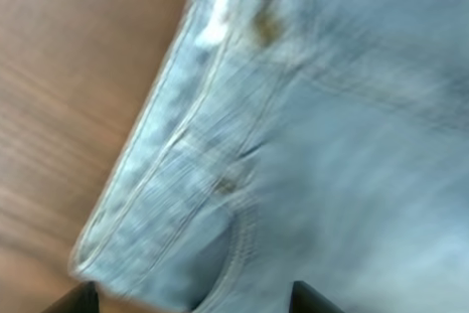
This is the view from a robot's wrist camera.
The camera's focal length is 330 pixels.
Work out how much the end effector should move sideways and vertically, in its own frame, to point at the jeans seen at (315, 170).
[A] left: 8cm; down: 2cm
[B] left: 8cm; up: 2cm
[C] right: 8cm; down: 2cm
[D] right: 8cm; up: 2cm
C
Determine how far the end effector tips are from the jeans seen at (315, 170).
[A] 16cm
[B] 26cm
A
